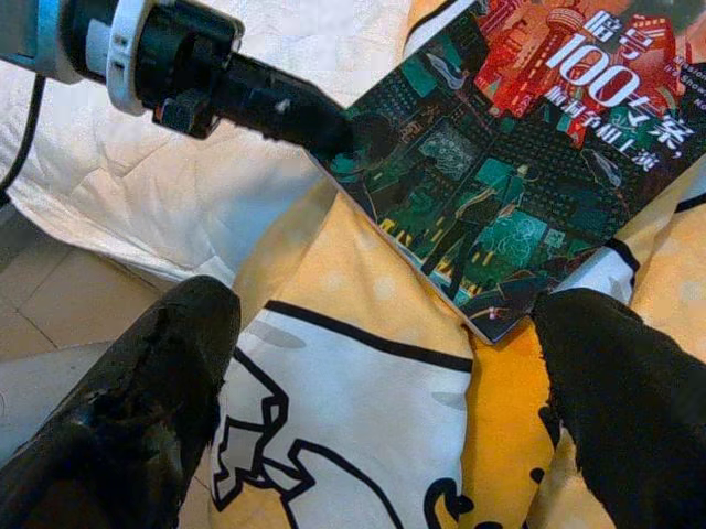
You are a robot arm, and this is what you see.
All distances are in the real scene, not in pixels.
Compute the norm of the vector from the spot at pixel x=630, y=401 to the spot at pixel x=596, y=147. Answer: approx 0.179 m
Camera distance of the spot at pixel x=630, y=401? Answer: That's 0.069 m.
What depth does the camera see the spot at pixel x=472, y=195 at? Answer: Close to 0.219 m.
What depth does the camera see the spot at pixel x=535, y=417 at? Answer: It's about 0.193 m away.
